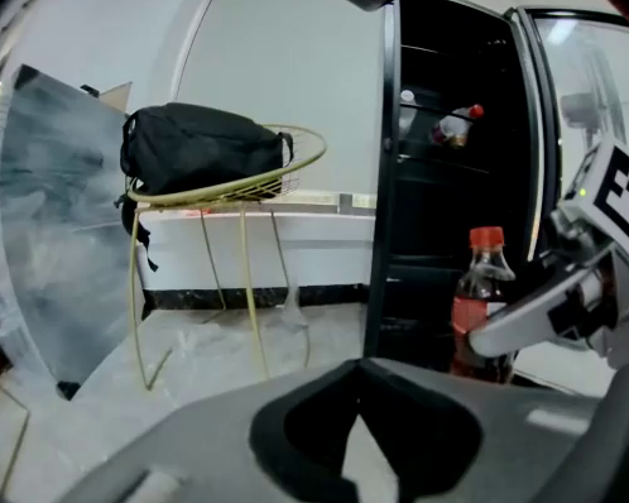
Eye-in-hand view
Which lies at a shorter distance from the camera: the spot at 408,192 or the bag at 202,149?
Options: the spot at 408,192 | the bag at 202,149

the bag at 202,149

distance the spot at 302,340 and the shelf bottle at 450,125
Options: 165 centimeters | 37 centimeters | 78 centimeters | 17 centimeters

78 centimeters

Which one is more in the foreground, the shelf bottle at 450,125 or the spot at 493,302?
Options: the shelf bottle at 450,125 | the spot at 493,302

the spot at 493,302

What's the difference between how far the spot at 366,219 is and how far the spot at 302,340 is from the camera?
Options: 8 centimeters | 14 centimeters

14 centimeters

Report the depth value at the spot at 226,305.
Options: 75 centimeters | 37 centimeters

75 centimeters

